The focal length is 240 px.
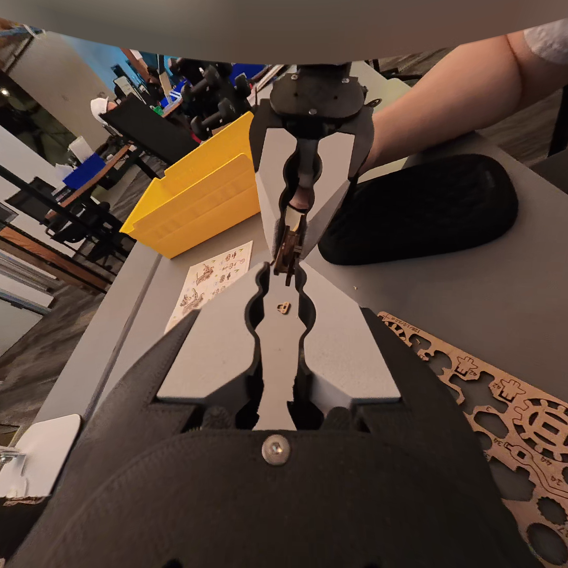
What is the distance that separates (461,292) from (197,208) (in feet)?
1.29

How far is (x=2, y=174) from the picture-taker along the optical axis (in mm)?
1303

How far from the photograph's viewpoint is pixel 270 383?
9.05 inches

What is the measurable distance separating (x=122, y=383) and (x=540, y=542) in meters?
0.20

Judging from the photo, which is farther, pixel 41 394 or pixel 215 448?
pixel 41 394

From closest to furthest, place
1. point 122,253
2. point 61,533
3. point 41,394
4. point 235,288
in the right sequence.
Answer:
point 61,533 → point 235,288 → point 122,253 → point 41,394

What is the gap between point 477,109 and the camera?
26.4 centimetres

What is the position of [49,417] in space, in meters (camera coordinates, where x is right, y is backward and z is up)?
(-0.384, -0.390, -0.219)

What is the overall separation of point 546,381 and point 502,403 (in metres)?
0.03

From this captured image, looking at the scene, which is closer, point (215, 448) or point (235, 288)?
point (215, 448)

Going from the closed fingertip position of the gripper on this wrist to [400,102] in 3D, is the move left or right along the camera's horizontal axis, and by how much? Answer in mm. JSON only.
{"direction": "right", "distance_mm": 134}

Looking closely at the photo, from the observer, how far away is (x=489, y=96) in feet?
0.84

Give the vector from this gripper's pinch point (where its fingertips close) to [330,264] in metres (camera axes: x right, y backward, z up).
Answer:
(0.056, -0.127, 0.008)

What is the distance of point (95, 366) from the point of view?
0.41 meters

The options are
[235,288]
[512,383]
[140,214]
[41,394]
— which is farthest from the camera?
[41,394]

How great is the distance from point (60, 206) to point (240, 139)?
1663 millimetres

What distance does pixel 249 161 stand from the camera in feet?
1.17

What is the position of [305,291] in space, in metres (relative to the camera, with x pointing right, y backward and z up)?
(0.009, -0.104, -0.003)

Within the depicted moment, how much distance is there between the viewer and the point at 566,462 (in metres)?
0.12

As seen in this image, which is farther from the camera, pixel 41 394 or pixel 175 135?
pixel 41 394

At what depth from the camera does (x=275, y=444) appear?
0.172ft

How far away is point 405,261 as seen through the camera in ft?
0.77

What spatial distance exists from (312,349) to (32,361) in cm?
382.4

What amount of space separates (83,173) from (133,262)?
6.086 ft

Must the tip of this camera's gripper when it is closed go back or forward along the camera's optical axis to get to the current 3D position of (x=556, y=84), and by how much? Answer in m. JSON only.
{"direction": "forward", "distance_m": 0.099}

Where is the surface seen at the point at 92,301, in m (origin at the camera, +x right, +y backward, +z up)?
(-2.131, -2.651, -0.199)

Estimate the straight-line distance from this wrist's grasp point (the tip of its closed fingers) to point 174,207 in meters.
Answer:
0.34
